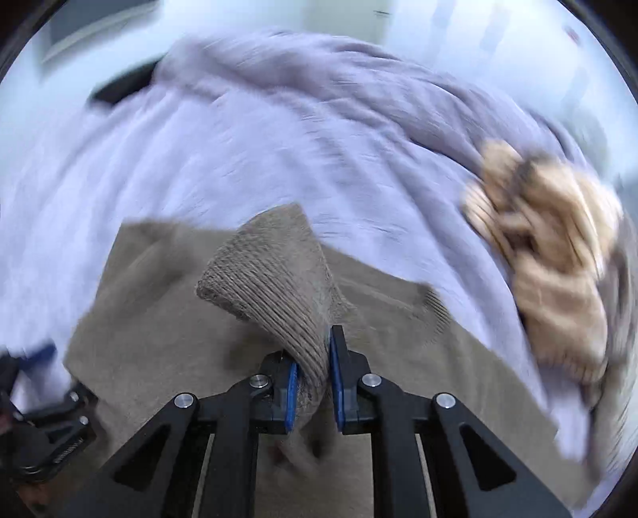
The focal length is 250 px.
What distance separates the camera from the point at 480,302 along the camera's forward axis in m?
0.21

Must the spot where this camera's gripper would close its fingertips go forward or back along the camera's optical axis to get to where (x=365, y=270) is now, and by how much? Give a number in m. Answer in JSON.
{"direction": "forward", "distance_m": 0.073}

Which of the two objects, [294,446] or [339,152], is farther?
[339,152]

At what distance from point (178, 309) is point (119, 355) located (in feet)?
0.20

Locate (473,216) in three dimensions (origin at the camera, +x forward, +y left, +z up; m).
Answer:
(0.257, -0.205, 0.070)

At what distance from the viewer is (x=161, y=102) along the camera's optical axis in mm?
284

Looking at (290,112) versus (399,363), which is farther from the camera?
(290,112)

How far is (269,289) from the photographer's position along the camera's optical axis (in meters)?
0.09

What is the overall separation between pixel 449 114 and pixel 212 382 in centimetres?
49.9

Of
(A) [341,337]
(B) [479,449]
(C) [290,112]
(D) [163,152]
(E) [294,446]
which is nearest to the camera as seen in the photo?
(B) [479,449]

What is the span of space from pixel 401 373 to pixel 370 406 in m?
0.11

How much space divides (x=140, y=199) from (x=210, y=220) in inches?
3.58

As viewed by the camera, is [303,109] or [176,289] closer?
[176,289]

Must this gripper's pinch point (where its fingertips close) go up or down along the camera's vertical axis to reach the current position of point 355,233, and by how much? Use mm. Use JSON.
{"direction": "up", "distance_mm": 71}

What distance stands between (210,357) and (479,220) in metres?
0.33

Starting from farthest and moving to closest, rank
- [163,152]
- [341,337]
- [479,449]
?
[163,152], [341,337], [479,449]

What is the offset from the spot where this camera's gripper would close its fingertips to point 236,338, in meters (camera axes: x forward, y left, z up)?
(0.022, 0.051, -0.008)

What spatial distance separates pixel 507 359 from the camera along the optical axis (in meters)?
0.18

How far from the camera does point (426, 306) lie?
0.627 feet

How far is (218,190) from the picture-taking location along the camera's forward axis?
0.713ft

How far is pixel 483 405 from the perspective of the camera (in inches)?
6.09

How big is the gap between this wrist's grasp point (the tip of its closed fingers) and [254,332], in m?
0.05

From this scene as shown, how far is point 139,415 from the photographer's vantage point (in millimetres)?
111

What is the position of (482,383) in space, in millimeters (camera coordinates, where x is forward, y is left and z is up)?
(163, -152, -101)

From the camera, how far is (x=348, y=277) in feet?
0.65

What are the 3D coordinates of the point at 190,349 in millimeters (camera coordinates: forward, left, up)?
(142, 81, -52)

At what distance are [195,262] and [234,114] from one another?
237 mm
